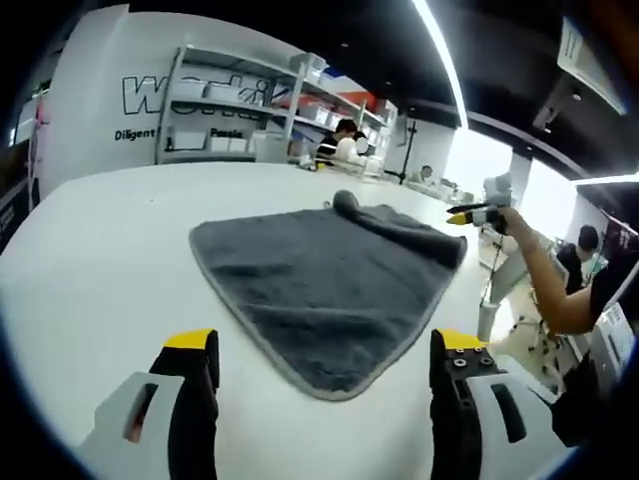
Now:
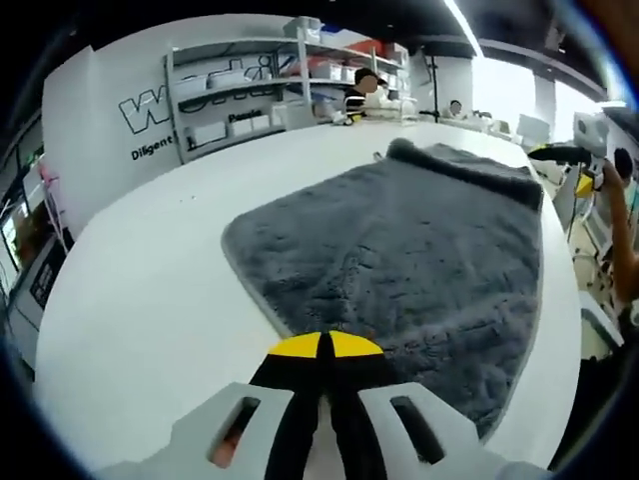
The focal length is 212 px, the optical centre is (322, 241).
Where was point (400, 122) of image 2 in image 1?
[361, 178]
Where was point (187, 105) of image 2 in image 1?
[178, 105]
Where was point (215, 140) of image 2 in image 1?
[191, 149]
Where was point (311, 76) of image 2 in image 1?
[297, 113]
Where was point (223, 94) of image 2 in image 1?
[213, 106]
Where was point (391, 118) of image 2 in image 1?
[354, 172]
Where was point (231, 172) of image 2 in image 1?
[190, 188]
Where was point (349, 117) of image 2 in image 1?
[316, 163]
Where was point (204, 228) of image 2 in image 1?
[152, 230]
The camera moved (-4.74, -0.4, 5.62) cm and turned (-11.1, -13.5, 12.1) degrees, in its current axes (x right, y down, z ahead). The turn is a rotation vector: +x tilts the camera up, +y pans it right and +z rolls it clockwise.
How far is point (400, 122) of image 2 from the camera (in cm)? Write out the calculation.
Same point in image 1: (361, 178)
Lens distortion: too large to triangulate
Estimated depth ~ 104.8 cm
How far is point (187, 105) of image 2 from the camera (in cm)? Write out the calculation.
Same point in image 1: (178, 105)
Lens distortion: too large to triangulate
Estimated depth ~ 175.1 cm
